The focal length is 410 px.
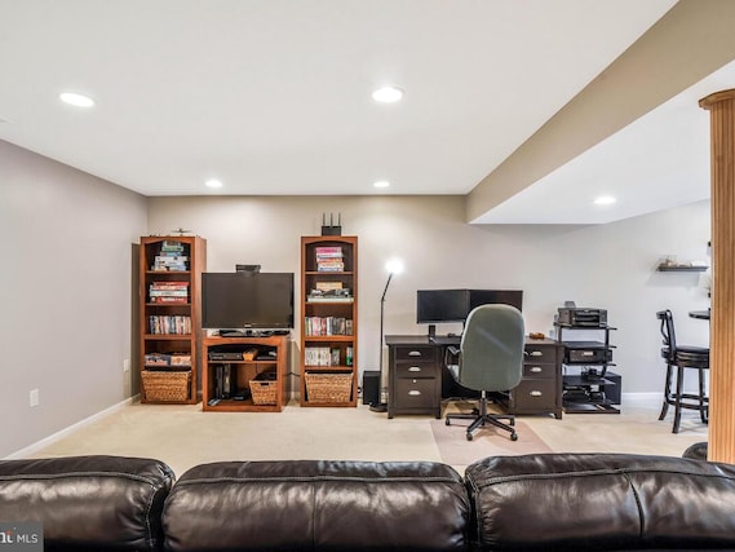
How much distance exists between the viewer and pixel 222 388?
4.36m

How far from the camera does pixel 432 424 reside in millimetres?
3755

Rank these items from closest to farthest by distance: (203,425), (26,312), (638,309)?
(26,312) → (203,425) → (638,309)

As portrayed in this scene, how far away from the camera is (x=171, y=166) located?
11.2 ft

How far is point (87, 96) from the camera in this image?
2097 mm

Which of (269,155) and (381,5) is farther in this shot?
(269,155)

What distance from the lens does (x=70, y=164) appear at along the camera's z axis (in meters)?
3.45

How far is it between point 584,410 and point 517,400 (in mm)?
745

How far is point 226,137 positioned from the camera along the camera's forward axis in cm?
272

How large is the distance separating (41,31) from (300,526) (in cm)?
195

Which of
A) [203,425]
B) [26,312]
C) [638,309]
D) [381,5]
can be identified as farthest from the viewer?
[638,309]

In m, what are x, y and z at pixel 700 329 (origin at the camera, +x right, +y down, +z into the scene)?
(3.67, 0.58, 4.47)

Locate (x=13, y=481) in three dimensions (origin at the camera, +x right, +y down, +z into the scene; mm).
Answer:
(-727, 422, 832)

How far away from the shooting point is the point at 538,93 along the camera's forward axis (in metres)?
2.03

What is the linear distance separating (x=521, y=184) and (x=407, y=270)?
6.29ft

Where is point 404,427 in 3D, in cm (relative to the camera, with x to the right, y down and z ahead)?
(34, 137, 369)

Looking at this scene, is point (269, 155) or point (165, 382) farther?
point (165, 382)

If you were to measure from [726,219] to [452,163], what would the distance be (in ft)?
7.01

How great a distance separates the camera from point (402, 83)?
6.35 ft

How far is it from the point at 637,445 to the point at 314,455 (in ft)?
8.50

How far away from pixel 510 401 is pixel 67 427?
399 cm

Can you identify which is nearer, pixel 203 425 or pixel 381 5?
pixel 381 5

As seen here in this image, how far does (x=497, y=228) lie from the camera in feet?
15.2
